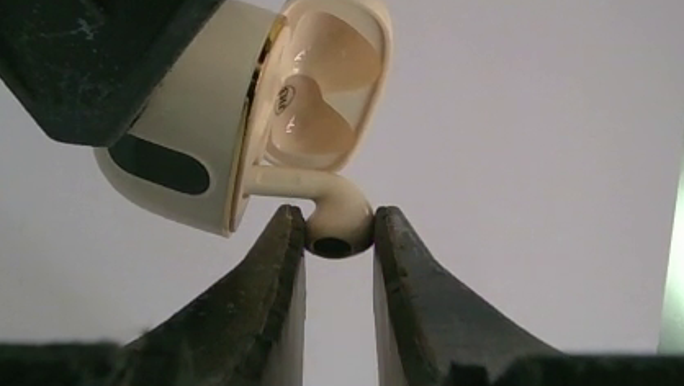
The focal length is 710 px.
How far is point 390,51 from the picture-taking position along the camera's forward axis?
5.01 inches

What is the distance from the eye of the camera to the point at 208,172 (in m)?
0.12

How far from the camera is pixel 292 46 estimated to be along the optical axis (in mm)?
124

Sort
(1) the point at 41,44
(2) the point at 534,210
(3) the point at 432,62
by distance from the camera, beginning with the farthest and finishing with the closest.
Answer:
(2) the point at 534,210 > (3) the point at 432,62 > (1) the point at 41,44

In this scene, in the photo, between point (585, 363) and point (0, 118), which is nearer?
point (585, 363)

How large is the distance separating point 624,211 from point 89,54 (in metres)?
0.77

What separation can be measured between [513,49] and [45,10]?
0.69 meters

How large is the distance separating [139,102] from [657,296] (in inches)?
31.94

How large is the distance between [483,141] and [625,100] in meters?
0.17

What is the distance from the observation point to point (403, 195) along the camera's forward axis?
72.2 cm

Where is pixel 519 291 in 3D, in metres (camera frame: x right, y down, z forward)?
(0.189, 0.104, 0.765)

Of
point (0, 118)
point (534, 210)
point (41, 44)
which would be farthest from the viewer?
point (534, 210)

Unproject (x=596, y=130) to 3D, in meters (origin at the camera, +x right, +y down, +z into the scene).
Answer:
(0.275, -0.069, 0.760)

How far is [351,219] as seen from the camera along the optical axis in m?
0.14

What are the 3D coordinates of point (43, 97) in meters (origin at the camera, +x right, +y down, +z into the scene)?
(-0.045, -0.014, 0.104)

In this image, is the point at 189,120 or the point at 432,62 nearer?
the point at 189,120

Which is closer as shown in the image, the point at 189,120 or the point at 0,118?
the point at 189,120

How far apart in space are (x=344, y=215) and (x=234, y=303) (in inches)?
2.27

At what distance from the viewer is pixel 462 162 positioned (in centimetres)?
73.0

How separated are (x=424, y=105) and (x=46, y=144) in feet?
1.21

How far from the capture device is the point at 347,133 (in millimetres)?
145

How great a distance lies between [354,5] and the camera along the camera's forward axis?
12.1 cm

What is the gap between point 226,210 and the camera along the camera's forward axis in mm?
132
